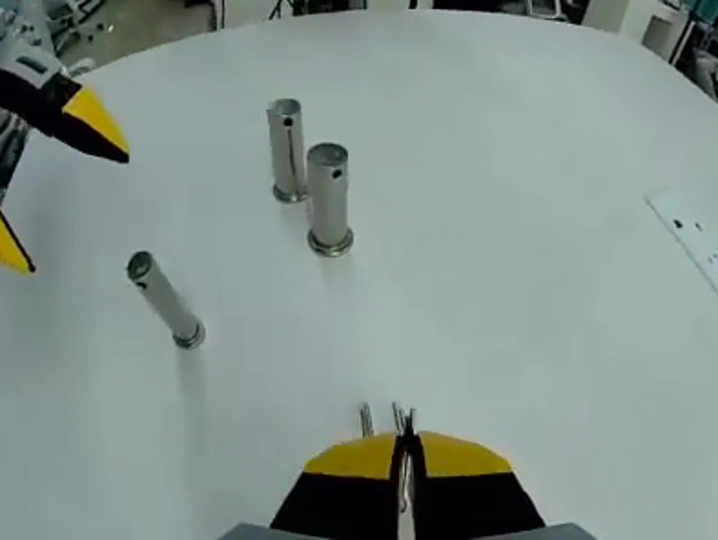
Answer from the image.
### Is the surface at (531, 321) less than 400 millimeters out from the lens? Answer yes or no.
yes

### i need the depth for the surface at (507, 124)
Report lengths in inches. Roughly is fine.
approx. 13 inches

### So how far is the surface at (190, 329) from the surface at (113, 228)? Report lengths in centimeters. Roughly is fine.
approx. 12 centimeters

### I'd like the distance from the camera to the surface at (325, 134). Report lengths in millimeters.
approx. 291 millimeters

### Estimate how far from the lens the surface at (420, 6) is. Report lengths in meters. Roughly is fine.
approx. 1.72 meters

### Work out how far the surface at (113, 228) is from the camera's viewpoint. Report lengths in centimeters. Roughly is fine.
approx. 23 centimeters

